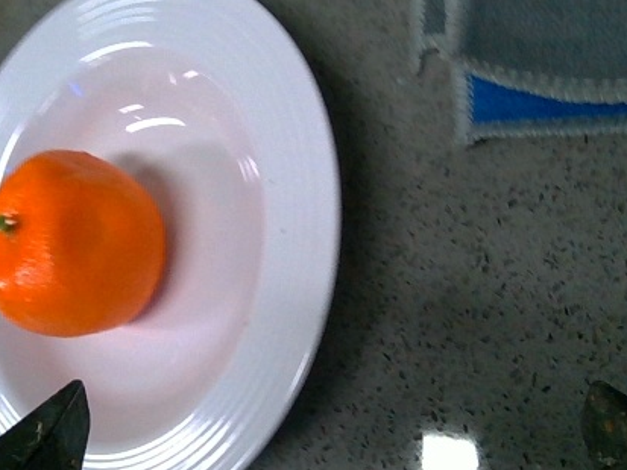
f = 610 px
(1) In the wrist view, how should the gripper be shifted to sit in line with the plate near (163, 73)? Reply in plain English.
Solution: Slide 2.2 inches to the left and 0.5 inches up.
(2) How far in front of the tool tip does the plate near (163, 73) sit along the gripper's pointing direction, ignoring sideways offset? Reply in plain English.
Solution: That'd be 7.1 inches.
